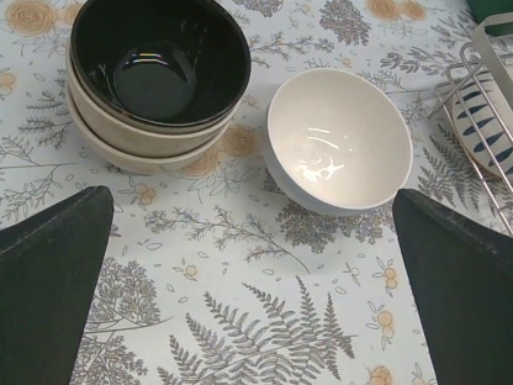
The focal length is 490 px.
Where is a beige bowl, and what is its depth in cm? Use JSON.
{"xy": [131, 140], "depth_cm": 29.0}
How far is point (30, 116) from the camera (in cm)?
36.6
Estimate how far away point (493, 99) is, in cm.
41.7
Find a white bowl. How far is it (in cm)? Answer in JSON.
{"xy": [338, 148], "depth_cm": 40.1}
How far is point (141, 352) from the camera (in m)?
0.316
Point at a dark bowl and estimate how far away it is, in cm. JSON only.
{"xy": [160, 56], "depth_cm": 34.5}
